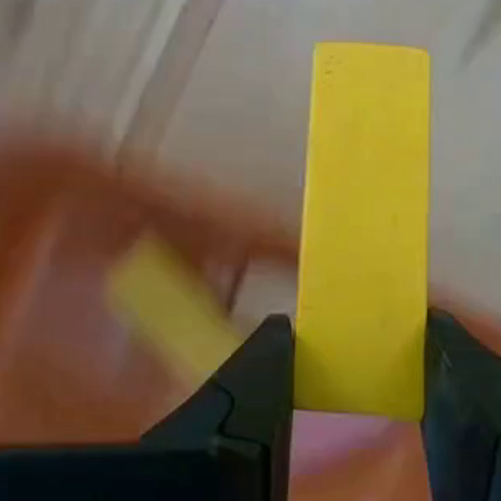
Not the length, the width: how wide is the long yellow block in cm? The long yellow block: about 2.3 centimeters.
The long yellow block — real length in cm? It comes to about 7.1 centimeters.
How far away does the long yellow block sit from the point where this was shot in cm? About 9.7 centimeters from the camera.
